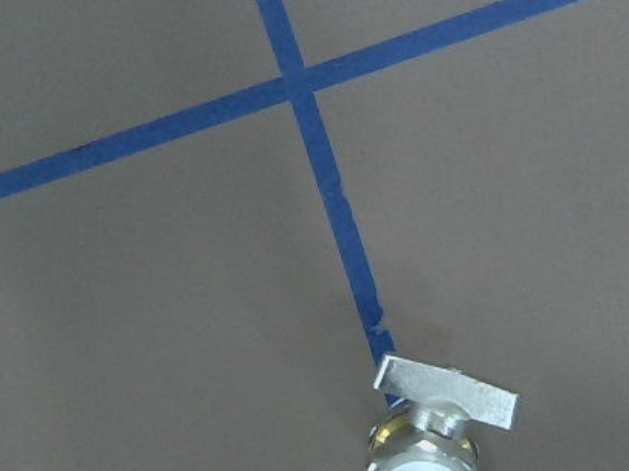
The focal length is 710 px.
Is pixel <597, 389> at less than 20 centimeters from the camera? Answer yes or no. No.
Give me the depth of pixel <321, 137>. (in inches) ~11.4 inches.
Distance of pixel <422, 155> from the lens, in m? ~0.284 meters.
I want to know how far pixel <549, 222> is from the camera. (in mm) ~278 millimeters.
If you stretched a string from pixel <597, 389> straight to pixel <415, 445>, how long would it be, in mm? ~98 millimeters.
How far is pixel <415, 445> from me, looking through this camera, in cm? ~22.5 centimeters.
